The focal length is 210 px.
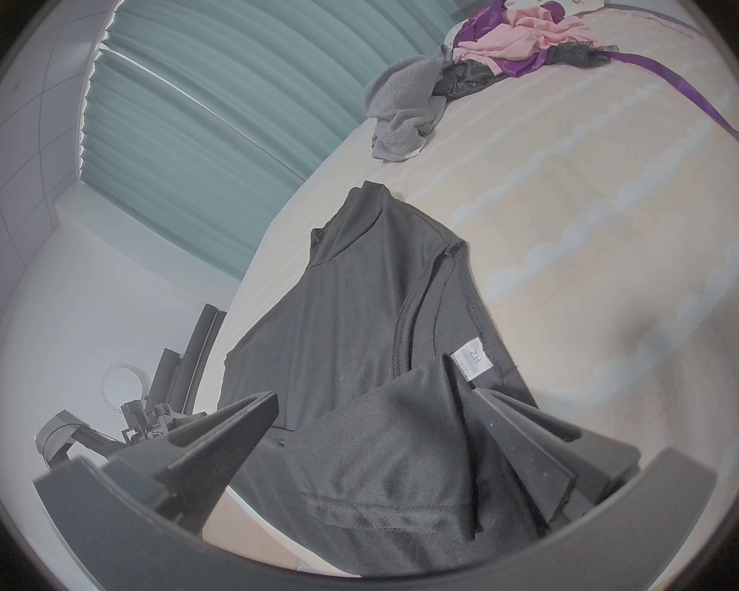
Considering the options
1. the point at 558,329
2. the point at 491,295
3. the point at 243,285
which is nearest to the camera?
the point at 558,329

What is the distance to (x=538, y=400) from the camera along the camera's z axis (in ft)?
0.257

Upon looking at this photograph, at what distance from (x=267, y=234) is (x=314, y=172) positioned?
46.9 centimetres

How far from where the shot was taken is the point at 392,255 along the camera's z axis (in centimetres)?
18.8

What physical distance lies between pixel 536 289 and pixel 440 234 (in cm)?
8.8

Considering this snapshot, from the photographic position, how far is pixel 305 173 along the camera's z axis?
1.463 metres

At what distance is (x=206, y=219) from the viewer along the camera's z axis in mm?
1728

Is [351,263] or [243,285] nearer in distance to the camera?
[351,263]

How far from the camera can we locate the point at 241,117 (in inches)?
41.95

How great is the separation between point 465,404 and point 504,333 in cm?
4.4

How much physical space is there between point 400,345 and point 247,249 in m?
2.428

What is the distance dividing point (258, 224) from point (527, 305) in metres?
2.187

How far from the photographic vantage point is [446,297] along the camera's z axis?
142 mm

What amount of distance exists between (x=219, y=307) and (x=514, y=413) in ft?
8.996

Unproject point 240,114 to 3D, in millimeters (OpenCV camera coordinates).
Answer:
(-911, -1266, 1046)

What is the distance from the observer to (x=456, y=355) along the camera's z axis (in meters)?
0.118

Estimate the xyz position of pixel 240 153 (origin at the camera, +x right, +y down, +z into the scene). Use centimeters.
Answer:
(-100.3, -109.2, 128.6)

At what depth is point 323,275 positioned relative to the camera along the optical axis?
11.27 inches

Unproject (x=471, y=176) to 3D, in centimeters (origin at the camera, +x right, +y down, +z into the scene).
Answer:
(10.0, -11.6, 17.8)

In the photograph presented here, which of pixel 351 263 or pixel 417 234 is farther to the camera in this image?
pixel 351 263

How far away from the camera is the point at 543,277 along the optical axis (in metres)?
0.100

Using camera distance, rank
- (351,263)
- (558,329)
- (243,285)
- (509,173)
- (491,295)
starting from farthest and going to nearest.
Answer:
1. (243,285)
2. (351,263)
3. (509,173)
4. (491,295)
5. (558,329)

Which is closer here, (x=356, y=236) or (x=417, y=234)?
(x=417, y=234)
